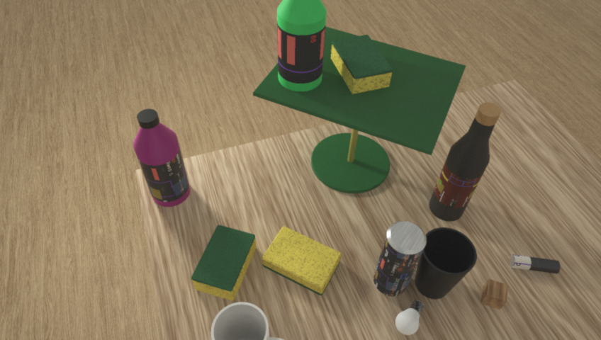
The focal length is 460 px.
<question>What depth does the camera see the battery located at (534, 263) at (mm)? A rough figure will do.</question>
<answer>720mm</answer>
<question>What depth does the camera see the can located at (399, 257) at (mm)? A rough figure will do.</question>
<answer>611mm</answer>
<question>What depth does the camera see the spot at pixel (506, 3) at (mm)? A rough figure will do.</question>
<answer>2552mm</answer>
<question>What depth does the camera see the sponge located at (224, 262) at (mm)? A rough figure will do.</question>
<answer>690mm</answer>
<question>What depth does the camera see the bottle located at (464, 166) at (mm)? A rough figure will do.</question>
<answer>689mm</answer>
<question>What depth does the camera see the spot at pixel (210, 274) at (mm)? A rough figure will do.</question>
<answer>676mm</answer>
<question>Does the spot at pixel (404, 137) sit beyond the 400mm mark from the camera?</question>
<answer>Yes</answer>
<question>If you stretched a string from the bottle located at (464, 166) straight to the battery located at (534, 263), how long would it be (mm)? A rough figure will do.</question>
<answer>198mm</answer>
